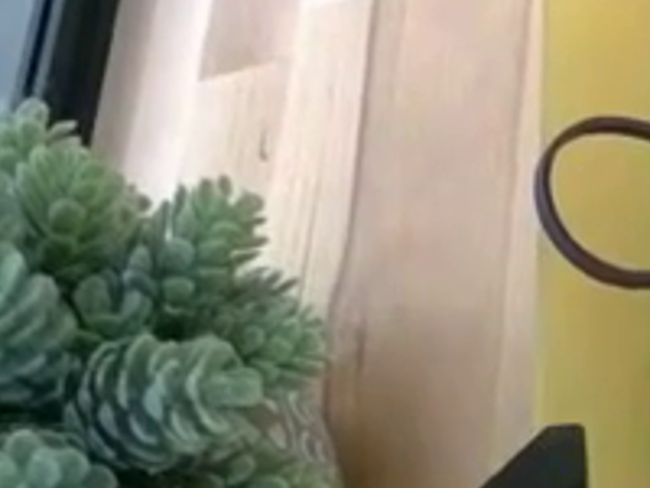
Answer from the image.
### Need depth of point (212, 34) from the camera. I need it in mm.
365mm or so.

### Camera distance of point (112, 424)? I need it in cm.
Depth: 17.5cm.

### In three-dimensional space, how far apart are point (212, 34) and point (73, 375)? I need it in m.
I'd say 0.202m.

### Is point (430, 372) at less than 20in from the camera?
yes

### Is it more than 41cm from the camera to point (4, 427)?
no

